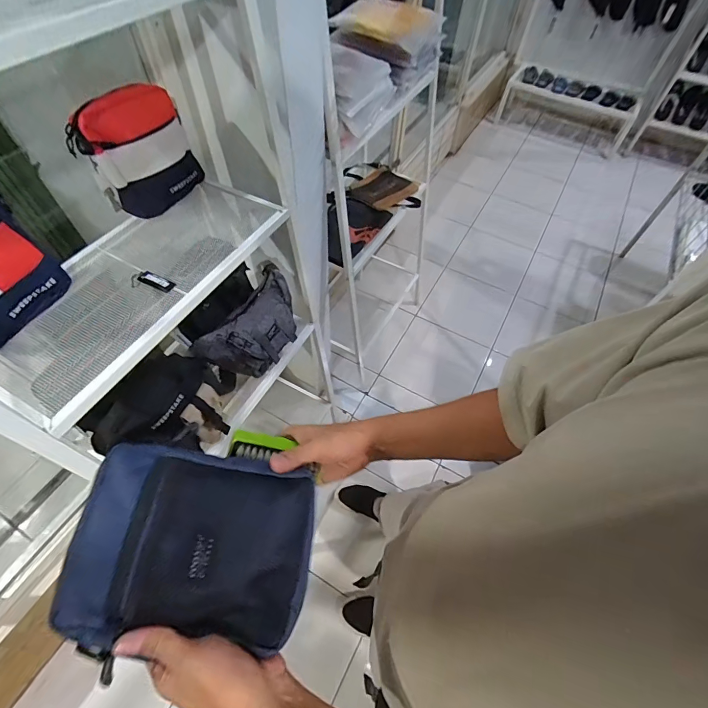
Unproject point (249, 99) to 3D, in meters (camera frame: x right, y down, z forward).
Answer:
(-0.188, -0.457, 0.674)

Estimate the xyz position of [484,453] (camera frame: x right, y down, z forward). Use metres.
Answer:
(0.158, 0.120, 0.454)

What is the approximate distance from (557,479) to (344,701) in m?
1.285

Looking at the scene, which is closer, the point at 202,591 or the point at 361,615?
the point at 202,591

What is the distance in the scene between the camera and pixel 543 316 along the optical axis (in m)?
1.959

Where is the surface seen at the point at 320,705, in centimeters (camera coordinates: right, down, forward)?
(-2.9, 29.6, 31.6)

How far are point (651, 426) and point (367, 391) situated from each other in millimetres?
1472

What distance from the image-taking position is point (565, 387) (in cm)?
35.5

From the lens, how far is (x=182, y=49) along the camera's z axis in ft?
2.155

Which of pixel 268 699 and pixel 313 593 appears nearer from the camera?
pixel 268 699

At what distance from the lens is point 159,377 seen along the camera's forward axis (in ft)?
2.245

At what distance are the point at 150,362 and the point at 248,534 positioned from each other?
464 mm

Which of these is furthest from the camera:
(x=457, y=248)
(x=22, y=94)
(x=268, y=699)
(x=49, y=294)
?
(x=457, y=248)

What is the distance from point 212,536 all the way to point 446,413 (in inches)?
11.09

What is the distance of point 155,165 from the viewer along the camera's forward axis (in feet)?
2.127

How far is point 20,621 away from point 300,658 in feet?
2.482

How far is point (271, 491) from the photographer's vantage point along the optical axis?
34.9 centimetres

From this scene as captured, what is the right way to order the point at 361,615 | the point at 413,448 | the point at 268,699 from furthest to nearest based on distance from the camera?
the point at 361,615, the point at 413,448, the point at 268,699

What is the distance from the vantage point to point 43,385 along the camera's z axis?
2.385 ft

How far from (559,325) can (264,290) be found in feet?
5.333

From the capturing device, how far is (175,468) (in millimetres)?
348

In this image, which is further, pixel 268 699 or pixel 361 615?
pixel 361 615

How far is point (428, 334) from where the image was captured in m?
1.767
